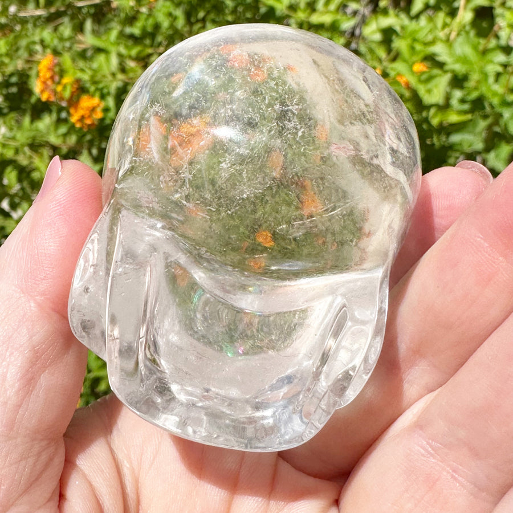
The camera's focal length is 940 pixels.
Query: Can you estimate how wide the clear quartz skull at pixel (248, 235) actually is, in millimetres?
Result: Approximately 52 millimetres.
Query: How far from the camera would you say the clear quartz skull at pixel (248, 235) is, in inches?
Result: Roughly 6.4 inches from the viewpoint.
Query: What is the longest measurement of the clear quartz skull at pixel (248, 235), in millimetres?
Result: around 76 millimetres
